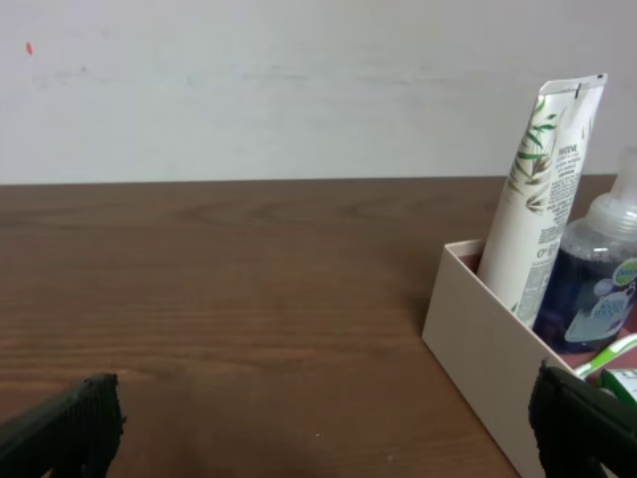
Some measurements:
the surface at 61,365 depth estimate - 313 mm
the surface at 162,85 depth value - 529 mm
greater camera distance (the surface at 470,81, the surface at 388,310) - The surface at 470,81
